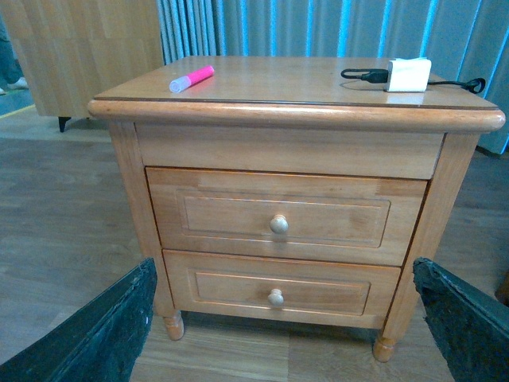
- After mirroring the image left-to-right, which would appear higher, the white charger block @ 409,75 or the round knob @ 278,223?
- the white charger block
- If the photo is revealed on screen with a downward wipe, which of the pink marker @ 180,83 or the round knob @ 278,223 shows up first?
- the pink marker
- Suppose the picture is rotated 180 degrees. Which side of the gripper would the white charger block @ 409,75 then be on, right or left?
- left
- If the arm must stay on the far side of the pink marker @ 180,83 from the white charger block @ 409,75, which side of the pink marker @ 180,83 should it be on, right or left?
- left
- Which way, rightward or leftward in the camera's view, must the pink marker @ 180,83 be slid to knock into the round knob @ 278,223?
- rightward
